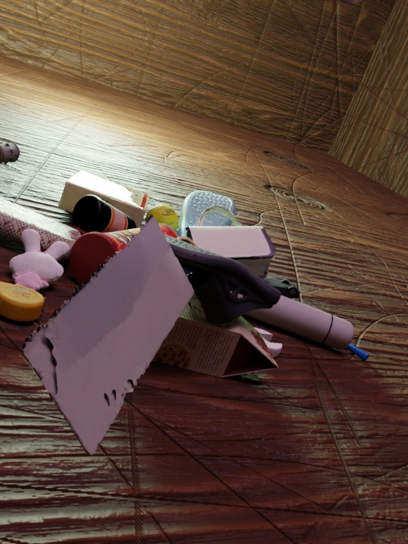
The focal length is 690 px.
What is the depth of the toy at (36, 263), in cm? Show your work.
Opposite edges: (37, 231), (15, 283)
Actual span parallel to the image plane ≈ 8.0 cm
Span in the image = √((37 - 15)² + (283 - 231)²) = 56 px
Distance from the camera = focal length · actual span / span in the image = 690 · 8.0 / 56 = 98.6 cm
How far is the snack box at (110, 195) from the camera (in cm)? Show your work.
Opposite edges: (64, 187), (145, 213)
Actual span parallel to the image plane ≈ 16.5 cm
Span in the image = √((145 - 64)² + (213 - 187)²) = 85 px
Distance from the camera = focal length · actual span / span in the image = 690 · 16.5 / 85 = 133.9 cm
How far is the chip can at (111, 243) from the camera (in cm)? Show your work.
Opposite edges: (72, 275), (169, 227)
Actual span parallel to the image plane ≈ 17.2 cm
Span in the image = √((169 - 72)² + (275 - 227)²) = 108 px
Distance from the camera = focal length · actual span / span in the image = 690 · 17.2 / 108 = 109.9 cm
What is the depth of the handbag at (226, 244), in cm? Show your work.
Opposite edges: (187, 228), (268, 269)
Actual span parallel to the image plane ≈ 16.9 cm
Span in the image = √((268 - 187)² + (269 - 228)²) = 91 px
Distance from the camera = focal length · actual span / span in the image = 690 · 16.9 / 91 = 128.1 cm
